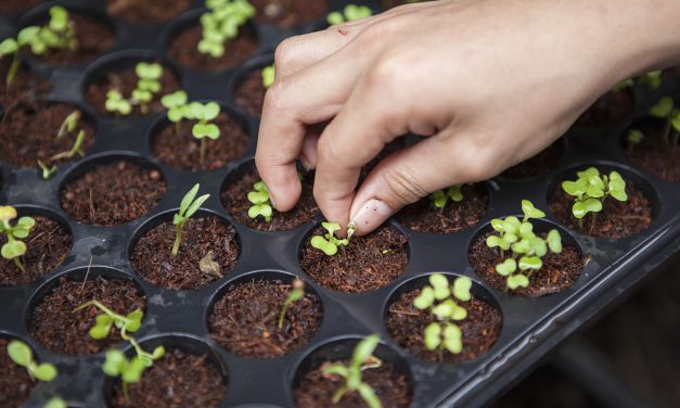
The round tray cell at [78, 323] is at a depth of 0.408 m.
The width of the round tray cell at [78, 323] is 0.042 m.
